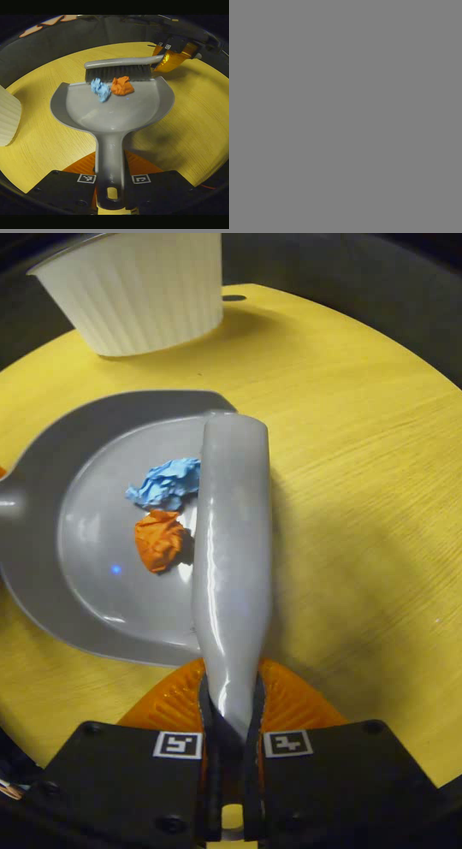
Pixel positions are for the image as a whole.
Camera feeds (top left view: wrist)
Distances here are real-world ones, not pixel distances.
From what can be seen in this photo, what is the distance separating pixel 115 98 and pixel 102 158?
140mm

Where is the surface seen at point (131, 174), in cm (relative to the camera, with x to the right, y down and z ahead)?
(1.5, 6.2, 7.8)

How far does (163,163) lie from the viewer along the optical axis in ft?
0.500

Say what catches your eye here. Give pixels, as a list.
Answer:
- yellow wooden desktop (199, 121)
- grey dustpan (111, 110)

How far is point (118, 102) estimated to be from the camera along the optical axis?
0.674ft

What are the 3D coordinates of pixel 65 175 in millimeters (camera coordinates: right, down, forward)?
(-43, 59, 67)

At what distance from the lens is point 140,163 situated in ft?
0.324

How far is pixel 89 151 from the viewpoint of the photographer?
0.172 m

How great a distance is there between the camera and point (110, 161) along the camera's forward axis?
0.109m

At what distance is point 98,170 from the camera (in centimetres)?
8.8

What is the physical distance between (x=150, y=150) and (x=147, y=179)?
11.3 centimetres

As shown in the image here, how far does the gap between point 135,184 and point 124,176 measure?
0.017 metres

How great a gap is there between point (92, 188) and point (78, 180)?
15 mm

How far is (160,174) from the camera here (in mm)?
68

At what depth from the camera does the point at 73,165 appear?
0.093 metres
